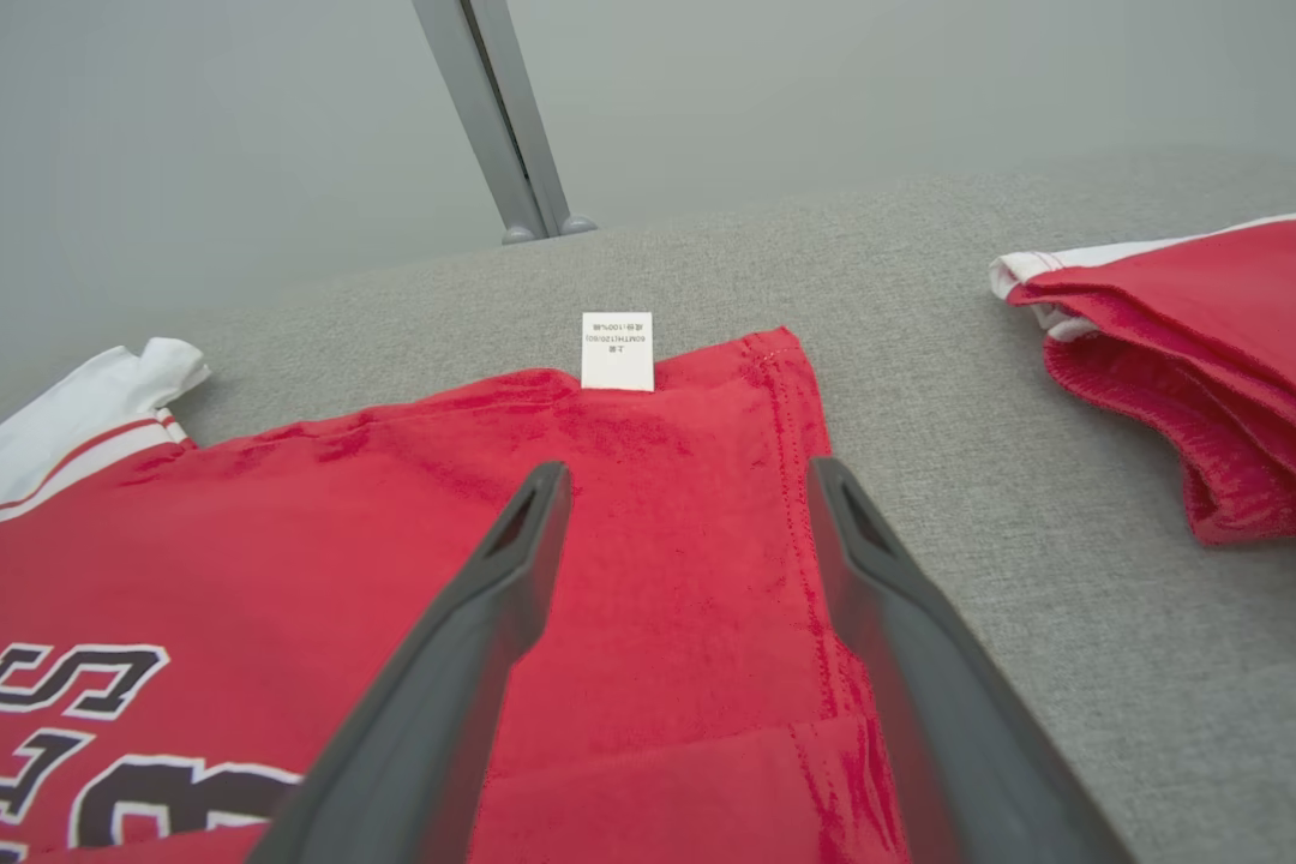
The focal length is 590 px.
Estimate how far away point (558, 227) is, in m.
0.65
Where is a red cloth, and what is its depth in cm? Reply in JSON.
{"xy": [1259, 349], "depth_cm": 13.8}
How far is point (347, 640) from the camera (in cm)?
17.2
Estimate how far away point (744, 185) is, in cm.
61.6
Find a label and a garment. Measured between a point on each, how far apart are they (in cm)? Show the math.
Label: pixel (619, 331), depth: about 21.7 cm
Garment: pixel (155, 616), depth: about 18.7 cm
Offset across the image: about 17.9 cm
Depth offset = 21.7 - 18.7 = 3.0 cm
Total distance = sqrt(offset across the image^2 + depth offset^2) = sqrt(17.9^2 + 3.0^2) = 18.1 cm
